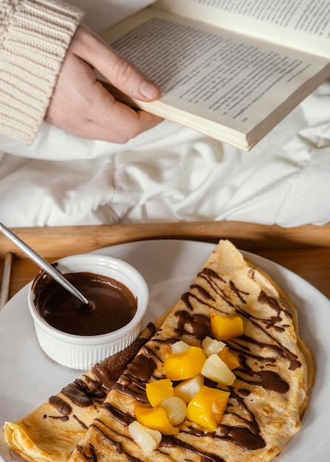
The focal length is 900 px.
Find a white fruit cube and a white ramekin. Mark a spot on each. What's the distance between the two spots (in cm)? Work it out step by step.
White fruit cube: at (218, 370), depth ≈ 64.7 cm
White ramekin: at (90, 344), depth ≈ 66.1 cm
Difference in the image plane ≈ 9.5 cm
Depth difference = 66.1 − 64.7 = 1.4 cm
Straight-line distance = √(difference in the image plane² + depth difference²) = √(9.5² + 1.4²) = 9.6 cm
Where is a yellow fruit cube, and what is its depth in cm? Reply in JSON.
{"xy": [207, 407], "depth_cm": 62.5}
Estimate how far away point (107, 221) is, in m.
0.819
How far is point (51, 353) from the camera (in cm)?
68.6
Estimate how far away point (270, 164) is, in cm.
81.1
